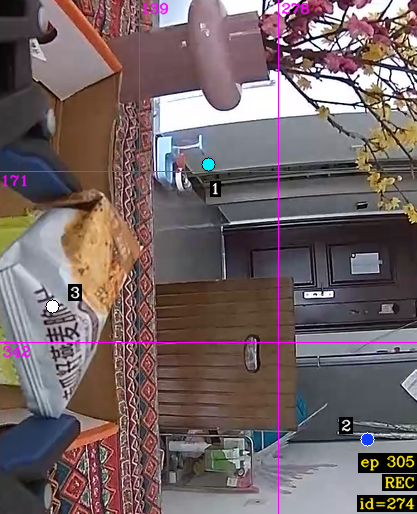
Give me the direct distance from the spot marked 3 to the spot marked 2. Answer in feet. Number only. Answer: 10.0
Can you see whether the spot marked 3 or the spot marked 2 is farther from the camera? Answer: spot marked 2
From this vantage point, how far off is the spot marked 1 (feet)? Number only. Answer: 11.4
